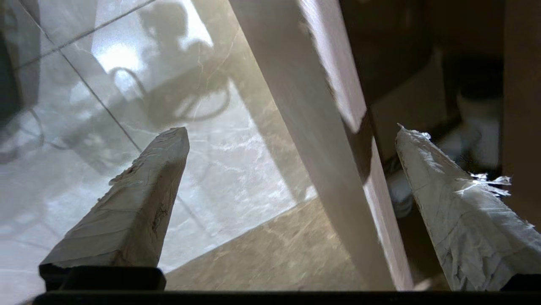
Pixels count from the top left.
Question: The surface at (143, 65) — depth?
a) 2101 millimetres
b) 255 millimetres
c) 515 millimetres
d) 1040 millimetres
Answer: c

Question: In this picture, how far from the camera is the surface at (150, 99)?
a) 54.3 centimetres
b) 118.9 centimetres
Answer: a

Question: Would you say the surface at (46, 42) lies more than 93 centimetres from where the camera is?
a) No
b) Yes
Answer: a

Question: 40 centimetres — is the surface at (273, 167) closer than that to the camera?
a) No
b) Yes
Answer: a

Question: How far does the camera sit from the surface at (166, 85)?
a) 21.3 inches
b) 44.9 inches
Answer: a

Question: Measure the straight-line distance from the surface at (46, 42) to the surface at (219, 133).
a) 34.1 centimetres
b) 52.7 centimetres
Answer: a

